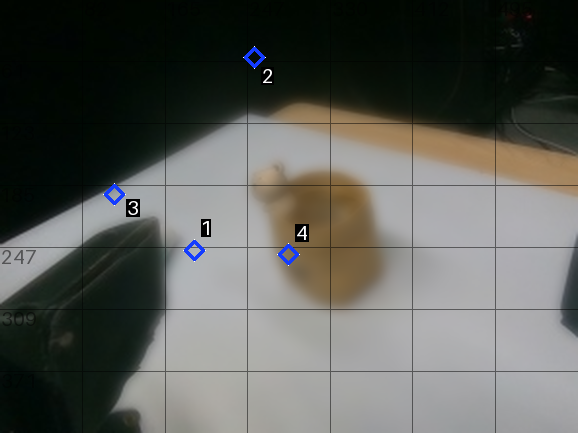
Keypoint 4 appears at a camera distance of 30.8 cm.
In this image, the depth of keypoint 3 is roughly 57.1 cm.
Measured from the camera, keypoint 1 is 42.4 cm away.
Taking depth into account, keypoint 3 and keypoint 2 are 89.2 cm apart.
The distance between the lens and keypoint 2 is 132.2 cm.
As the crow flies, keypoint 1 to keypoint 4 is 14.8 cm.
